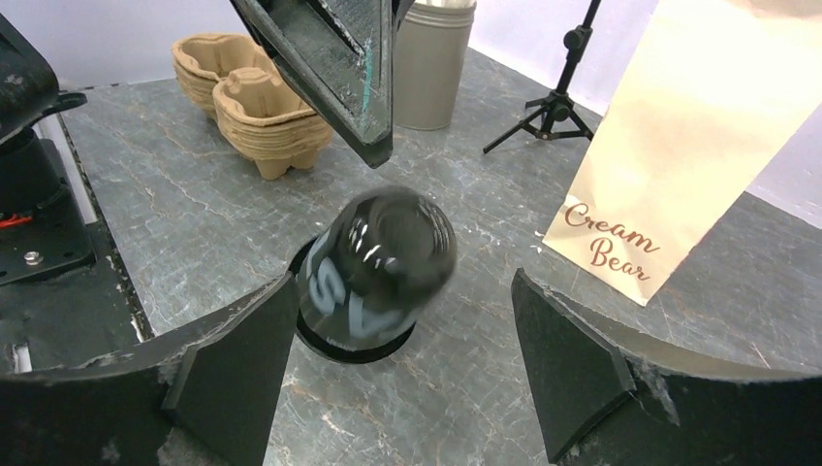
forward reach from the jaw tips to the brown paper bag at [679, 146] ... 16.4 cm.
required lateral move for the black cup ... Left.
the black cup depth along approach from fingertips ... 3.6 cm.
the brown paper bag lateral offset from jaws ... Right: 20.2 cm.
